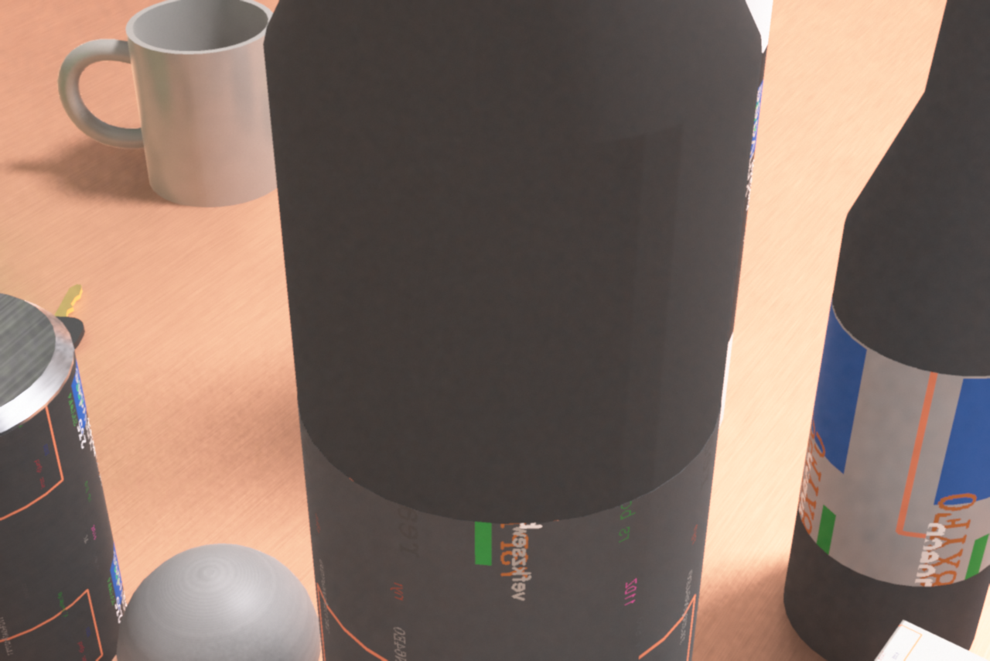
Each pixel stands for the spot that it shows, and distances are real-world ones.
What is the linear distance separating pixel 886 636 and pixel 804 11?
1.694ft

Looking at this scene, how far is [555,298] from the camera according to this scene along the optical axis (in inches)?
9.32

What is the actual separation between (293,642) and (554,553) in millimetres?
145

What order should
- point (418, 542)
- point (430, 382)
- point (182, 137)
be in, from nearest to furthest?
point (430, 382)
point (418, 542)
point (182, 137)

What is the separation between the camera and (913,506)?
39.5 centimetres

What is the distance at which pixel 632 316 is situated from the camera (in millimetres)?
244

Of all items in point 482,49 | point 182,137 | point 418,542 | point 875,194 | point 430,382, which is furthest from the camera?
point 182,137

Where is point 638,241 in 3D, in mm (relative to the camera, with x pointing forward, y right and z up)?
(235, 23, 14)

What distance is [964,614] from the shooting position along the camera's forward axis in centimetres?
42.5

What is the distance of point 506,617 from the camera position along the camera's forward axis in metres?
0.279

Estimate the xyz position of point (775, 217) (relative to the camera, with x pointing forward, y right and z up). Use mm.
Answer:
(658, 128, 52)

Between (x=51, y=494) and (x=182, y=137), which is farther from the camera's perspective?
(x=182, y=137)

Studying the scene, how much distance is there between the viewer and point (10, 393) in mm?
370

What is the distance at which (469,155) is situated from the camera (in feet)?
0.727

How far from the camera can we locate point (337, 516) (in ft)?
0.936

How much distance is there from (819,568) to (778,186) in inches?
11.48

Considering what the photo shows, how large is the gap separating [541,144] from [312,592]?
27.7cm

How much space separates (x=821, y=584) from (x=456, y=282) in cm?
23.6

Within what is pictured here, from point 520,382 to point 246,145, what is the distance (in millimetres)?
434

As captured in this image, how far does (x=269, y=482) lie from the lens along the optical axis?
1.666 ft

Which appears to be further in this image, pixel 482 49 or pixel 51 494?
pixel 51 494

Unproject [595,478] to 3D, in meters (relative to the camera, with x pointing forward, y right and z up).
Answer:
(0.262, 0.018, -0.027)

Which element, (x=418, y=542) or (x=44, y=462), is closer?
(x=418, y=542)
